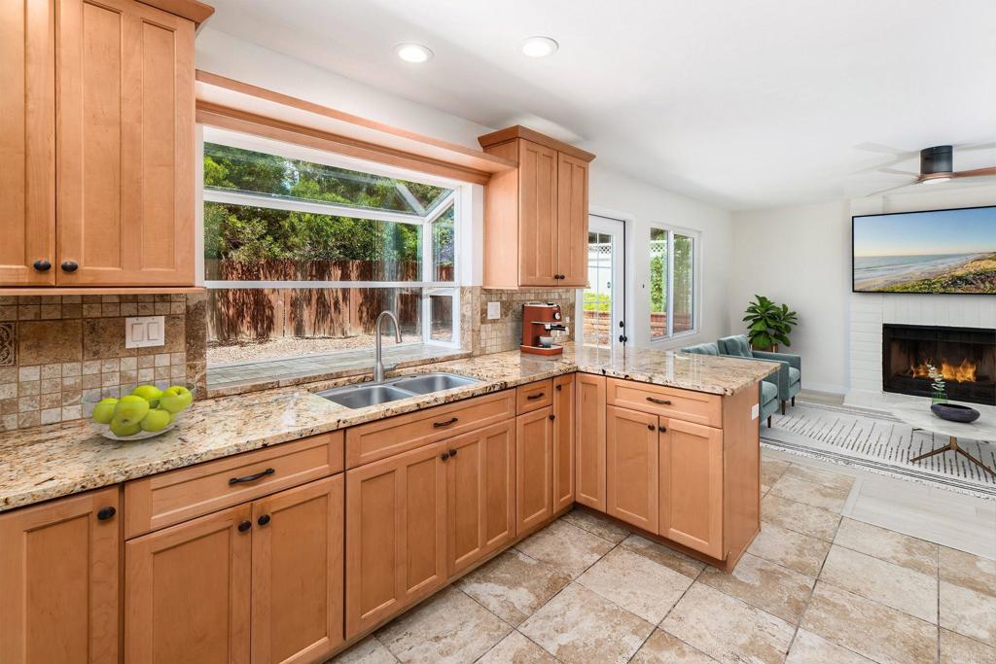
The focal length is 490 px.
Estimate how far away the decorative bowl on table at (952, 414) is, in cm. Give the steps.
Opposite edges: (930, 408), (979, 416)
Real span ≈ 37.0 cm
Span in pixels = √((979 - 930)² + (416 - 408)²) = 50 px
Distance = focal length · real span / span in pixels = 490 · 37.0 / 50 = 362.6 cm
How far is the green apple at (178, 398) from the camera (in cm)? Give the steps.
Opposite edges: (159, 400), (192, 400)
Real span ≈ 10.5 cm
Span in pixels = 192 - 159 = 33 px
Distance = focal length · real span / span in pixels = 490 · 10.5 / 33 = 155.9 cm
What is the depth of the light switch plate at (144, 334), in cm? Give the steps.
Opposite edges: (125, 332), (165, 332)
Real span ≈ 15.0 cm
Span in pixels = 165 - 125 = 40 px
Distance = focal length · real span / span in pixels = 490 · 15.0 / 40 = 183.8 cm
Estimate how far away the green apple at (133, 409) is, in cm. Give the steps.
Opposite edges: (114, 410), (149, 410)
Real span ≈ 9.9 cm
Span in pixels = 149 - 114 = 35 px
Distance = focal length · real span / span in pixels = 490 · 9.9 / 35 = 138.6 cm
